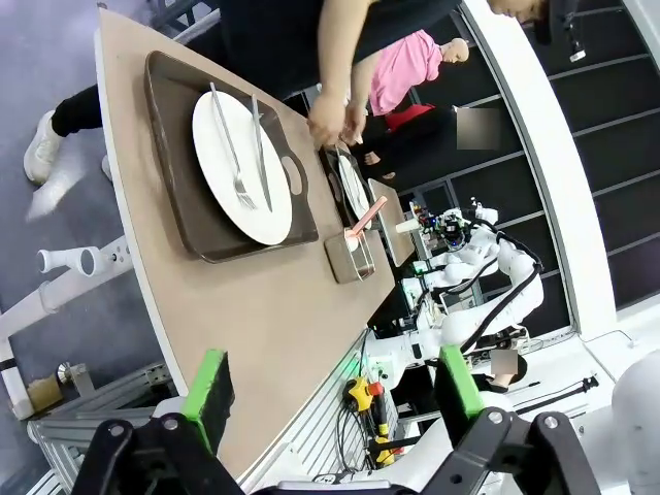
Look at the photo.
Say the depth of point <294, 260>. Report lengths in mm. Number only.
665
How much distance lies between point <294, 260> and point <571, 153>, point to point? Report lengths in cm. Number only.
471.5
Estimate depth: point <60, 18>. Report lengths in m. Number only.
1.102
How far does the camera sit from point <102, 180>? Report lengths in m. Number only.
1.259
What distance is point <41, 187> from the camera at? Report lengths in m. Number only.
0.988
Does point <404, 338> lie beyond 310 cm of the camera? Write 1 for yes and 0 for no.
0
